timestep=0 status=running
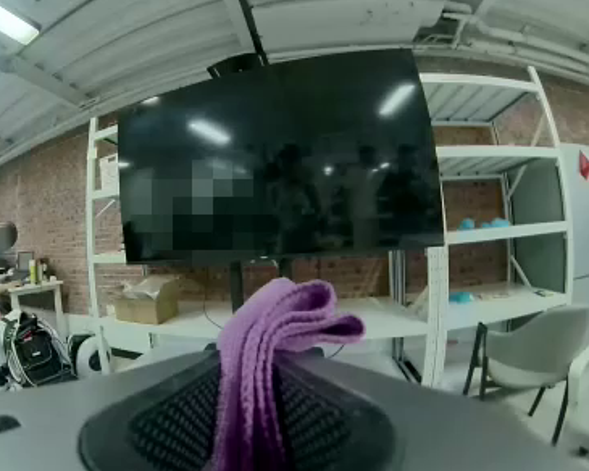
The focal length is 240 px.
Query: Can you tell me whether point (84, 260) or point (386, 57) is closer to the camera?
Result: point (386, 57)
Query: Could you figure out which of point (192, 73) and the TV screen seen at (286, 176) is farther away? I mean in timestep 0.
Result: point (192, 73)
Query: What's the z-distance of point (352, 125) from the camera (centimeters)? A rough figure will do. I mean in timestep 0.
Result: 83 cm
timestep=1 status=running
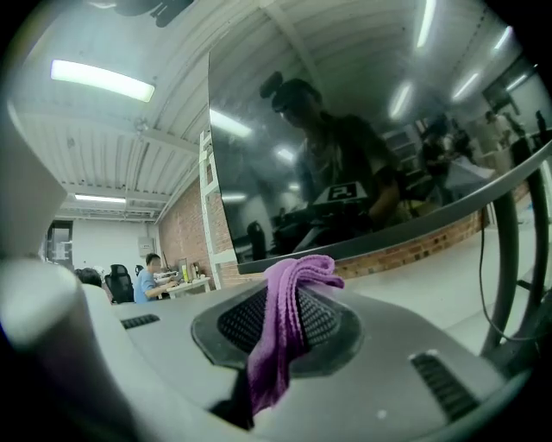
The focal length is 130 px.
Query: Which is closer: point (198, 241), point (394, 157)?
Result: point (394, 157)
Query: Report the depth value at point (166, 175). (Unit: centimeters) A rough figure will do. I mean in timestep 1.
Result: 230 cm
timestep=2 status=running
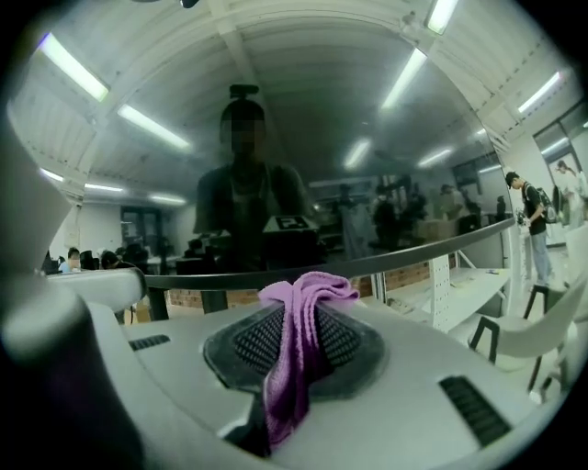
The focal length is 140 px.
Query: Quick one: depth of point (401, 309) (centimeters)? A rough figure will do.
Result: 63 cm
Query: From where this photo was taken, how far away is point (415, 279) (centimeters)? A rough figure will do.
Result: 96 cm
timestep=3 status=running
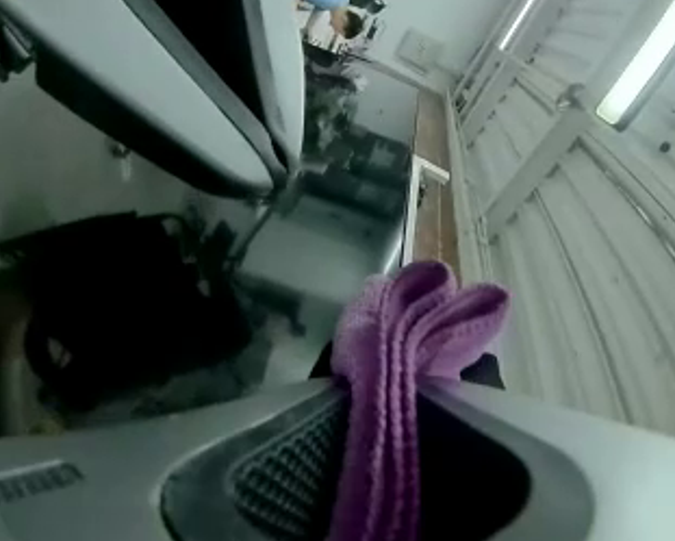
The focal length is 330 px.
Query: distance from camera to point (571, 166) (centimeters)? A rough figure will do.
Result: 173 cm
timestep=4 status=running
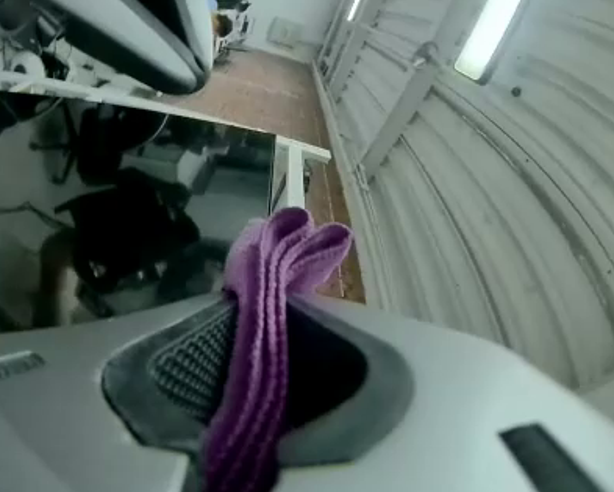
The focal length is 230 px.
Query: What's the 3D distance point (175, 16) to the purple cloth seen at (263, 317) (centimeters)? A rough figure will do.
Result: 17 cm
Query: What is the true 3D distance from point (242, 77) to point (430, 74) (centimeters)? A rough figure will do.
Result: 250 cm
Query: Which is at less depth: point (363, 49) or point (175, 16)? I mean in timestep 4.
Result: point (175, 16)
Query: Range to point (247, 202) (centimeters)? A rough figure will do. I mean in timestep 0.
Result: 88 cm
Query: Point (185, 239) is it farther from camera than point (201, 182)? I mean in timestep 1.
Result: yep
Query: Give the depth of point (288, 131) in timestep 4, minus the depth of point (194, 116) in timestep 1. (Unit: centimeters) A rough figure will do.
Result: 83 cm
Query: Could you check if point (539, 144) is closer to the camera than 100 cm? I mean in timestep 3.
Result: nope
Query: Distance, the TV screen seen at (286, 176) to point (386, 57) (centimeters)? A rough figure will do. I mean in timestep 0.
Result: 60 cm
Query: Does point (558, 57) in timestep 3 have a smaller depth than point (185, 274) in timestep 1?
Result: nope
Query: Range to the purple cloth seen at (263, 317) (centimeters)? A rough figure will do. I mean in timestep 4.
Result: 10 cm
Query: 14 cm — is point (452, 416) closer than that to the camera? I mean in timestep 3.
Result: yep
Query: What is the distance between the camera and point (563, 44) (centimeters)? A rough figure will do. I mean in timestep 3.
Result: 224 cm
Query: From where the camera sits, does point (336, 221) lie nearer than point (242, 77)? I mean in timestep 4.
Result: yep
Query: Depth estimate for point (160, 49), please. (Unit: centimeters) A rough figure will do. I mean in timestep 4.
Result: 8 cm
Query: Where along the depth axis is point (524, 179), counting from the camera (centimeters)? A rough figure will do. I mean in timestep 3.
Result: 203 cm
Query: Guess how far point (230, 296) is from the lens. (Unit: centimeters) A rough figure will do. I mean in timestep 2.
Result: 108 cm
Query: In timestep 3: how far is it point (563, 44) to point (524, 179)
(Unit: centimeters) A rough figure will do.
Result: 172 cm
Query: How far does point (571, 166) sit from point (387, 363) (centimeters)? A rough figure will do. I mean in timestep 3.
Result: 230 cm
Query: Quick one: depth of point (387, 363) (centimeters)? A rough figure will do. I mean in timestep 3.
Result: 11 cm
